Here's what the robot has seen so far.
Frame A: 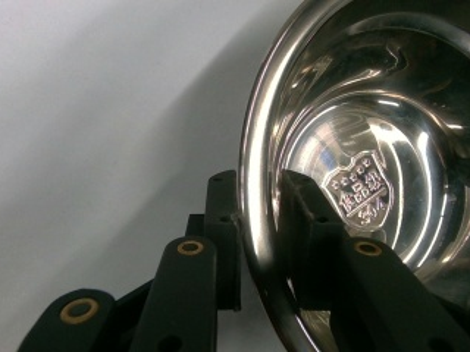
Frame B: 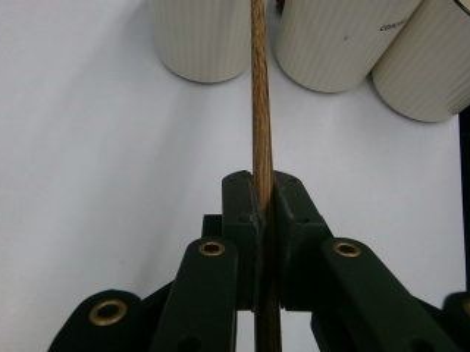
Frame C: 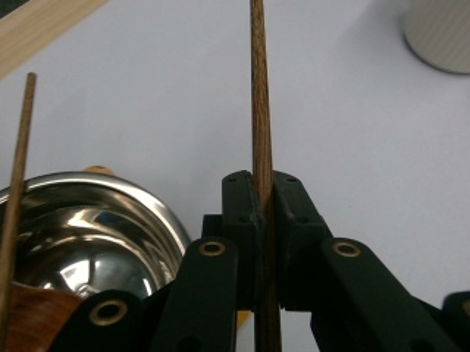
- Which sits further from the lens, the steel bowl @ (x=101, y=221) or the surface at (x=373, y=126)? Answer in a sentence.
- The surface at (x=373, y=126) is further away.
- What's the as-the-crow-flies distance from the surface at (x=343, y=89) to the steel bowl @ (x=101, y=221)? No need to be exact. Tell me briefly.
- Roughly 8 inches.
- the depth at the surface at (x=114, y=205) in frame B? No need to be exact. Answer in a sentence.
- I'd estimate 9 inches.
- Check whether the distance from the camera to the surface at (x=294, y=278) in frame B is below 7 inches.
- yes
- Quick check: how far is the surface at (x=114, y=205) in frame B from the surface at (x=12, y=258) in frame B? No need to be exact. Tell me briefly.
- ~3 inches
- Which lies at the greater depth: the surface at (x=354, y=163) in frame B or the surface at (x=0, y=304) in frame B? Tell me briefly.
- Looks like the surface at (x=354, y=163) in frame B.
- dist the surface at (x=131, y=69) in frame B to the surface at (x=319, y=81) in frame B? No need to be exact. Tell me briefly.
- About 6 inches apart.
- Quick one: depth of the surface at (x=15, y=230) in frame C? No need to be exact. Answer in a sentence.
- I'd estimate 6 inches.
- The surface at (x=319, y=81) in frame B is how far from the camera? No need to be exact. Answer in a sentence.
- It's roughly 10 inches from the lens.
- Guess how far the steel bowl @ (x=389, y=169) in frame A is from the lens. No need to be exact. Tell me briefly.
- Roughly 5 inches from the viewpoint.
